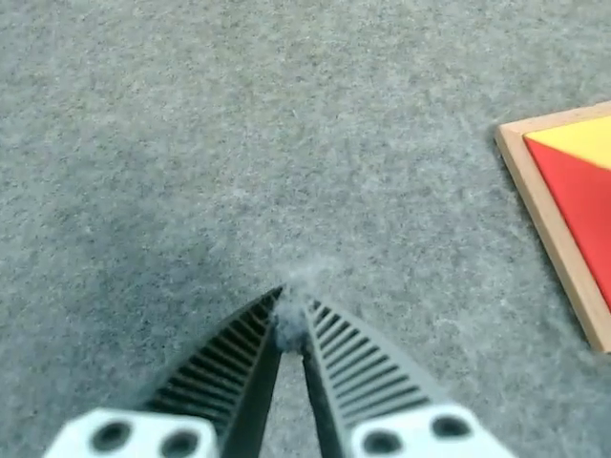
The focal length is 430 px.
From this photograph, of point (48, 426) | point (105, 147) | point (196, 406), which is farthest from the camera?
point (105, 147)

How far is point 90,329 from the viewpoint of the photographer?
0.747 ft

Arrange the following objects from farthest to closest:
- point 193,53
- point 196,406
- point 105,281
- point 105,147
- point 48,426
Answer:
point 193,53, point 105,147, point 105,281, point 48,426, point 196,406

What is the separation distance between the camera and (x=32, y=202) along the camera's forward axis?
0.27 m

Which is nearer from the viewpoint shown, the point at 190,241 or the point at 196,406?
the point at 196,406

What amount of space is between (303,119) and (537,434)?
0.20 metres

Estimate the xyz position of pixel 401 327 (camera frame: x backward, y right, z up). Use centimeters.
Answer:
(-20.3, 4.6, -4.6)

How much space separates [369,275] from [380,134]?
0.09 meters

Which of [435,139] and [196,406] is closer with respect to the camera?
[196,406]

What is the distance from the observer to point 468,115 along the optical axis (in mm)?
247

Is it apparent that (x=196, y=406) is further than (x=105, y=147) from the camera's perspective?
No

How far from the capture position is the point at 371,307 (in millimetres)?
209

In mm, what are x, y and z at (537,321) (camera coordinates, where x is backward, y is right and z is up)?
(-195, 105, -41)

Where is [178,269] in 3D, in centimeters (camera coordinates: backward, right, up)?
(-23.4, -6.9, -2.2)

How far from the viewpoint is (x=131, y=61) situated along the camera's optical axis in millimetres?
314

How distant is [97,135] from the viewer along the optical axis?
287 mm

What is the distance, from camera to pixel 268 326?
0.11 meters

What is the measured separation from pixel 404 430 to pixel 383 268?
0.476ft

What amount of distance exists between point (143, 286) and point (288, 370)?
9.2cm

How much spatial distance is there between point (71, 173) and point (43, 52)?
0.13 m

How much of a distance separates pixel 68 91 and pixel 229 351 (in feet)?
0.95

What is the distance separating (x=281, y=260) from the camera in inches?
8.94

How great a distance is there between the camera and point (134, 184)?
265mm
